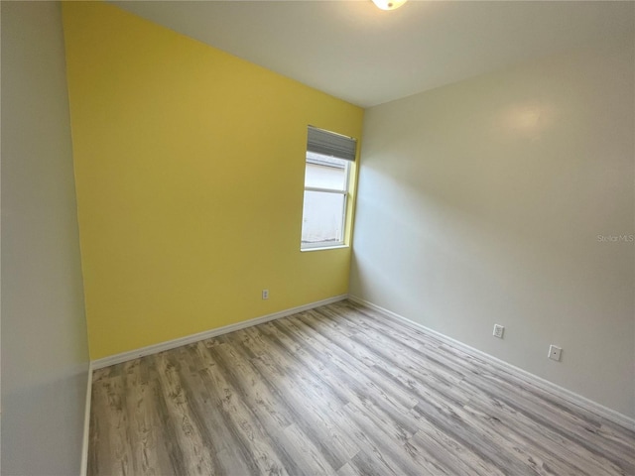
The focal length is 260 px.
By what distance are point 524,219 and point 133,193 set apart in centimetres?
310

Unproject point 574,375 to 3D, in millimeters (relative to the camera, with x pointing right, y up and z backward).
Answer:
(1940, -1035, -1928)

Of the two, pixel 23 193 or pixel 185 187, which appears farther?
pixel 185 187

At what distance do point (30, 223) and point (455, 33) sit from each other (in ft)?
8.01

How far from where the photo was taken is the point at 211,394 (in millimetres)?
1758

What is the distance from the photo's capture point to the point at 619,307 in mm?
1757

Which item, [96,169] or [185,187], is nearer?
[96,169]

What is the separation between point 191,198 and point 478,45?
2.51 m

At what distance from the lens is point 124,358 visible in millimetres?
2031

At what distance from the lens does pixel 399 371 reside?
84.3 inches

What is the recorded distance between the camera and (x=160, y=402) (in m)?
1.66

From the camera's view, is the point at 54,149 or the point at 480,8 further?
the point at 480,8

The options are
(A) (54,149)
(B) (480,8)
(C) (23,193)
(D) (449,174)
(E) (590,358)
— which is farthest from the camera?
(D) (449,174)

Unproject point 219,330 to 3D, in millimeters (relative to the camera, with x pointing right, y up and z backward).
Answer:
(-959, -911, -2512)

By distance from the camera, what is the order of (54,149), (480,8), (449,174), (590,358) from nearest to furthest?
1. (54,149)
2. (480,8)
3. (590,358)
4. (449,174)

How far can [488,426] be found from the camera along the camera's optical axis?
1.66 metres

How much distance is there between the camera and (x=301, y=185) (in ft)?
9.45

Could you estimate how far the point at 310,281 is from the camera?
10.5ft

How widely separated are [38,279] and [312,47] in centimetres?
222

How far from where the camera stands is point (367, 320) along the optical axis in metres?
3.02

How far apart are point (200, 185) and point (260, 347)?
153 centimetres

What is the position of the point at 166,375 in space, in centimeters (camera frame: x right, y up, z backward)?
(-113, -103, -191)

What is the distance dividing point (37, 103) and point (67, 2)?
1.47m
